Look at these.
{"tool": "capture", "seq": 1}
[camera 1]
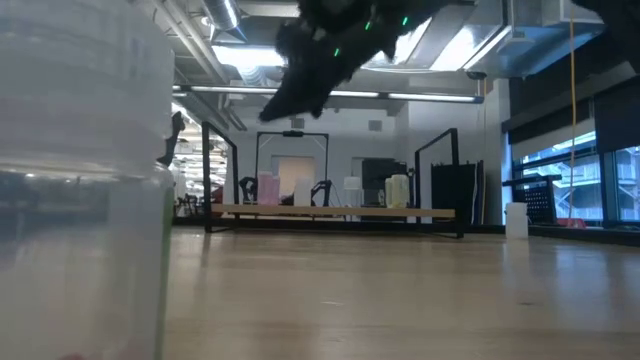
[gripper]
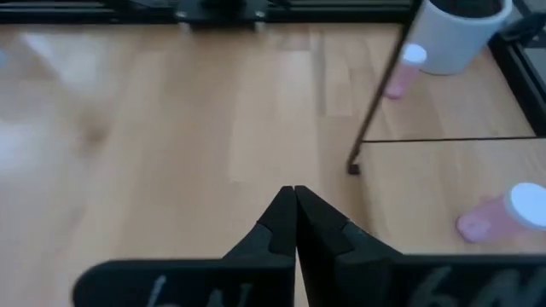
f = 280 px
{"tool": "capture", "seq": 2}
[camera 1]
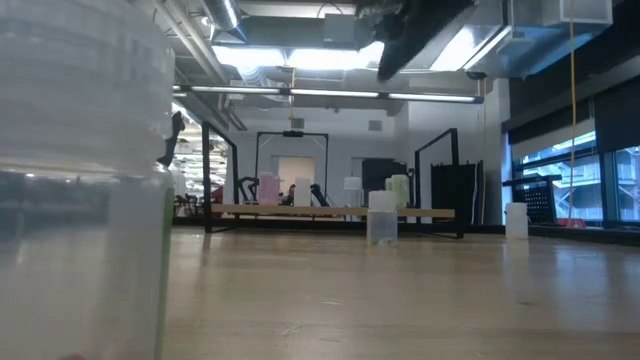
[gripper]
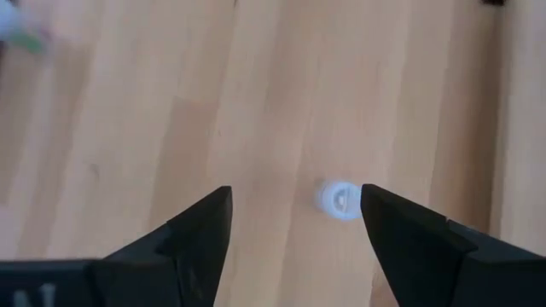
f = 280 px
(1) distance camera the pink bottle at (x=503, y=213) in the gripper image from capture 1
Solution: Its depth is about 17.2 centimetres.
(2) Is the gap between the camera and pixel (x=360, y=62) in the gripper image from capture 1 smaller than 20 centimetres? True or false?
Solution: False
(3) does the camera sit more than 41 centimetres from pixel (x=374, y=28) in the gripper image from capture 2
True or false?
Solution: False
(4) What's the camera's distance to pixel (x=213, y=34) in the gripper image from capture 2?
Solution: It's roughly 29.9 centimetres from the lens.
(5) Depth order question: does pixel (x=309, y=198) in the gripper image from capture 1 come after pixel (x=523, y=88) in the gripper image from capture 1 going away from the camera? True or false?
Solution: False
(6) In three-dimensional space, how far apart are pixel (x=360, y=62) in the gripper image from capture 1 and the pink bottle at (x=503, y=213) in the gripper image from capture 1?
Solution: Around 24.4 centimetres.
